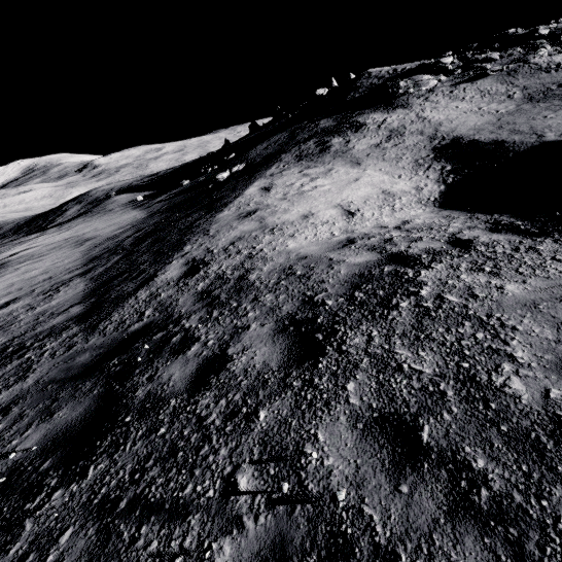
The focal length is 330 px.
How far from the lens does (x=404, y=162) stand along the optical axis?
12.4 metres

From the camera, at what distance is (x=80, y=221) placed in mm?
23457

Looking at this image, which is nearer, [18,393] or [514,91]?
[18,393]

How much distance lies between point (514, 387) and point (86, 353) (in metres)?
5.11

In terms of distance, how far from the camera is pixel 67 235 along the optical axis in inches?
735

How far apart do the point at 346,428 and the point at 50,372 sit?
436 centimetres

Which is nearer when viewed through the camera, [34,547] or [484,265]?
[34,547]

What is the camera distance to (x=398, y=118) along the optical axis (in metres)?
18.2

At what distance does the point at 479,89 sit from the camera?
761 inches

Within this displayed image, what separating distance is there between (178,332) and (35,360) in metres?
2.55

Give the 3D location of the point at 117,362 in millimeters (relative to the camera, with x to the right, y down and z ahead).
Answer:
(-2077, 1050, 4182)

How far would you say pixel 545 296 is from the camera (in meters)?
2.86

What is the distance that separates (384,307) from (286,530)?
91.8 inches

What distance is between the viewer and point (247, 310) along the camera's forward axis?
4.45 meters

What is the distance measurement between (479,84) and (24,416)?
25.5 m

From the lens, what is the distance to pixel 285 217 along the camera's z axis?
8.56m

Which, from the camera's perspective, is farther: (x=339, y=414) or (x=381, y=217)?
(x=381, y=217)

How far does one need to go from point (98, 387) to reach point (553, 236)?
20.6 ft

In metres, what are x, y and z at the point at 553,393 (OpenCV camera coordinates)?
(1.68, 0.70, 1.97)

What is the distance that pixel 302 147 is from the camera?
18201 millimetres

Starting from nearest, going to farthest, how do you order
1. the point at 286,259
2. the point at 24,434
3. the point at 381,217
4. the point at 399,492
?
1. the point at 399,492
2. the point at 24,434
3. the point at 286,259
4. the point at 381,217

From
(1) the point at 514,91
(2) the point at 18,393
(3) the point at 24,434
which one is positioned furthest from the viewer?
(1) the point at 514,91

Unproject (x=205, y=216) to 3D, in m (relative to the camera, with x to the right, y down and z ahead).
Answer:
(-2.42, -2.04, 10.73)
